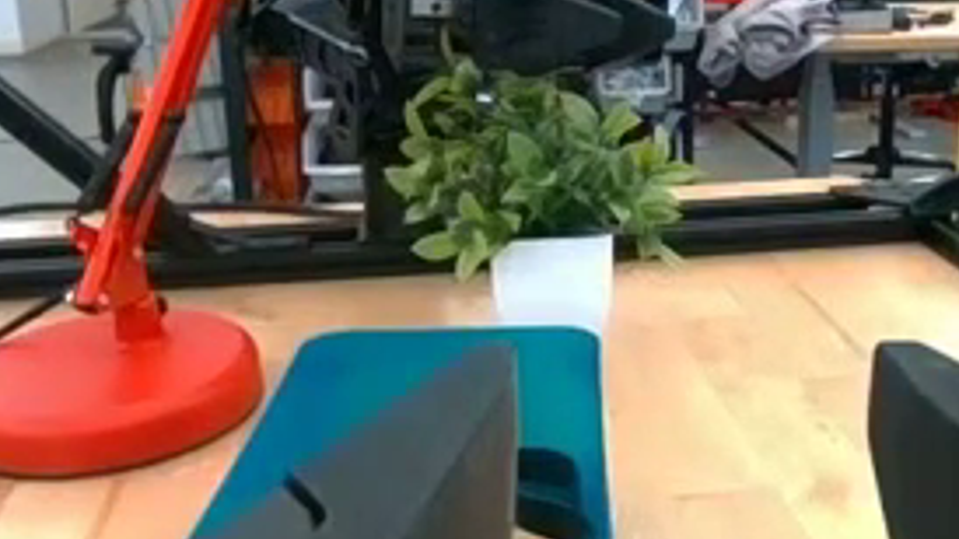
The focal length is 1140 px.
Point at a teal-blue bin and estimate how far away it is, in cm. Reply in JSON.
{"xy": [358, 365], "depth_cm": 49.5}
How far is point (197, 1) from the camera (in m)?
0.631
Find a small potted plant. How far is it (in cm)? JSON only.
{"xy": [530, 173], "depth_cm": 58.3}
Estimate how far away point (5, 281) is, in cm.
73.0
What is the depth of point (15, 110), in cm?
70.9
